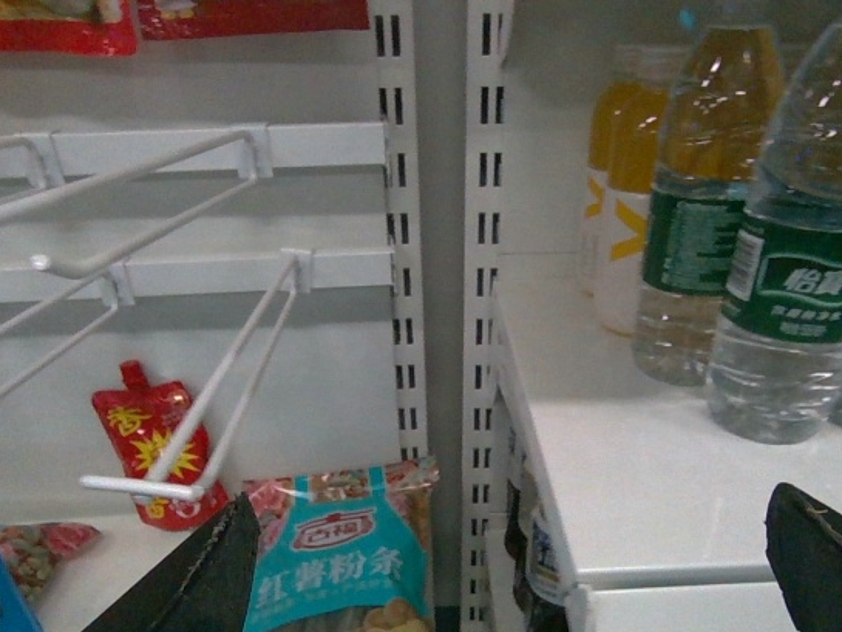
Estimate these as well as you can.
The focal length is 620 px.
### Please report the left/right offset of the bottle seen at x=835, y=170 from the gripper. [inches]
6.2 inches to the right

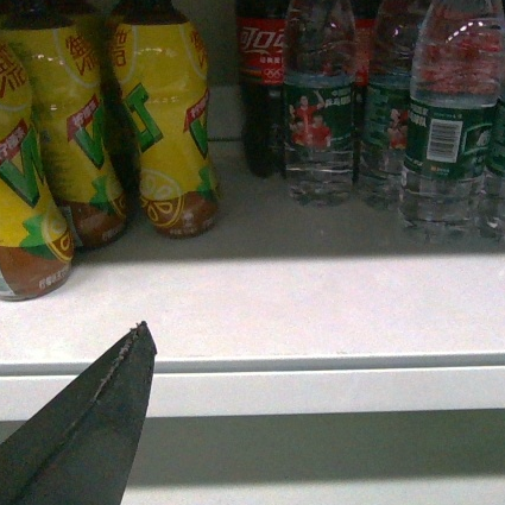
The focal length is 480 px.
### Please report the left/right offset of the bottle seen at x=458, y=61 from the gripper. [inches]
3.8 inches to the right

